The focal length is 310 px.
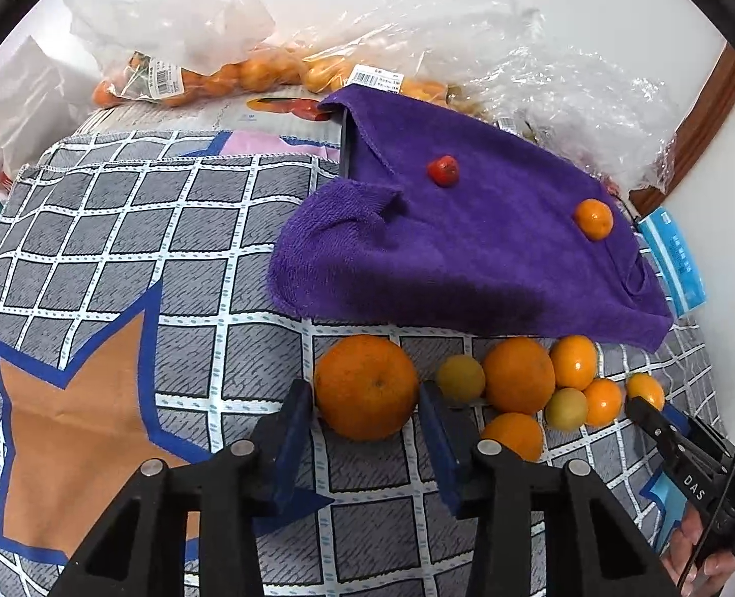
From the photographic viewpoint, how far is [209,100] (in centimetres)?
22.9

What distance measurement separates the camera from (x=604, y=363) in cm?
18.4

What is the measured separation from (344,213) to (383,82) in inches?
8.99

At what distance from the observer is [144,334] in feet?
0.374

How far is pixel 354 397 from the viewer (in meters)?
0.102

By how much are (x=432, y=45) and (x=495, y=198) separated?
0.644 feet

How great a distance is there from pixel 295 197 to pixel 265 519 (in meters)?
0.164

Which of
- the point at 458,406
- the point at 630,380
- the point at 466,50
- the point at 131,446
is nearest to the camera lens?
the point at 131,446

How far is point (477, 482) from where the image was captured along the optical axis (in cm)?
6.4

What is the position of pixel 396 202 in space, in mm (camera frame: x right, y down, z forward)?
(18, -59, 186)

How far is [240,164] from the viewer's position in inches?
7.41

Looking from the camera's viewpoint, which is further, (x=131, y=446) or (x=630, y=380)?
(x=630, y=380)

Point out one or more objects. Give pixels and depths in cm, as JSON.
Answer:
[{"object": "checked cloth", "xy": [116, 241], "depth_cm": 13.6}, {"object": "large orange", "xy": [365, 386], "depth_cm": 10.4}]

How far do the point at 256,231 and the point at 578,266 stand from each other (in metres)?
0.254

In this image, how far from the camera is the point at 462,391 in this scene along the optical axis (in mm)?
130

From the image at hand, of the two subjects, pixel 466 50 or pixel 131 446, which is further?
pixel 466 50

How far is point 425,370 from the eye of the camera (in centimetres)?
14.6

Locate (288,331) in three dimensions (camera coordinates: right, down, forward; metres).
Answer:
(-0.035, 0.015, 0.135)
